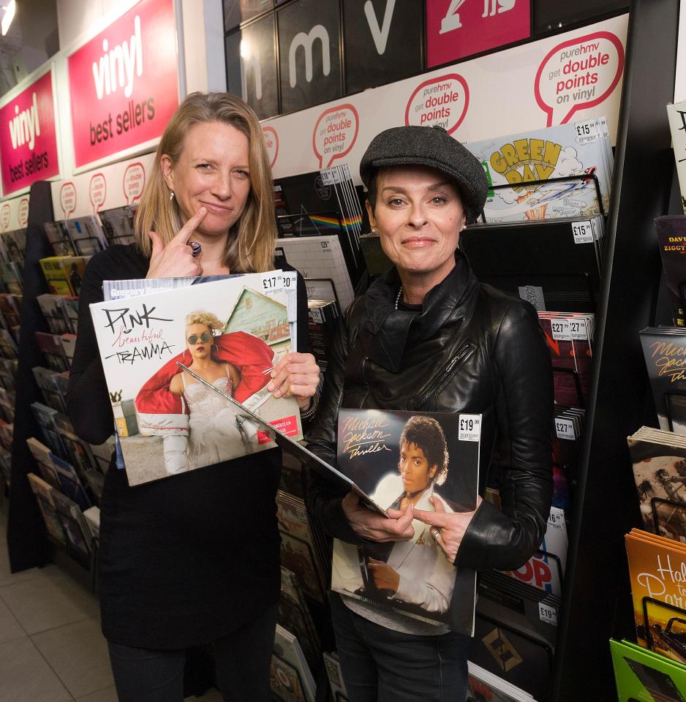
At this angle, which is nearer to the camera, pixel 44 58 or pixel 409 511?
pixel 409 511

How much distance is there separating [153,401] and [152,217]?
46cm

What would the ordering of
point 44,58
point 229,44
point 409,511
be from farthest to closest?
point 44,58
point 229,44
point 409,511

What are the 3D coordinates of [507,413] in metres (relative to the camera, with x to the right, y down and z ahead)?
(0.29, 0.11, 1.11)

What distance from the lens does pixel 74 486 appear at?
3.40m

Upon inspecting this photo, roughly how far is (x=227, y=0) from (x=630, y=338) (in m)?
2.24

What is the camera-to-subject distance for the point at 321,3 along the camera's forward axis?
2.21 m

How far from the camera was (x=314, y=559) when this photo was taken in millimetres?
2131

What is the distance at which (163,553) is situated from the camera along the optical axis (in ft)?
4.52

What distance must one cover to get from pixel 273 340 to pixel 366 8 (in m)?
1.34

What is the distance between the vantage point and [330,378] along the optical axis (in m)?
1.35

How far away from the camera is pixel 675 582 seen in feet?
3.71

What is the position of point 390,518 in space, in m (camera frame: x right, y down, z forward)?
(0.08, 0.29, 1.08)

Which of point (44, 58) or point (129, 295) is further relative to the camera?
point (44, 58)

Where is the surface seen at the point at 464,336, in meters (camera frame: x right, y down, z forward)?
(0.22, -0.03, 1.12)

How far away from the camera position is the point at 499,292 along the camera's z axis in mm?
1161

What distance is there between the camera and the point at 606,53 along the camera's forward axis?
4.65 feet

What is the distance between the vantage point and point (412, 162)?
1.08 metres

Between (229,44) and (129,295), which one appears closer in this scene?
(129,295)

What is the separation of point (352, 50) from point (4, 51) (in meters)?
3.47

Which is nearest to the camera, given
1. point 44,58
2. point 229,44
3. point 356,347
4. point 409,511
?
point 409,511

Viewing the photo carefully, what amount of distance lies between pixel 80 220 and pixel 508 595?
2.62 m

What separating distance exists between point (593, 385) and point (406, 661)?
62 cm
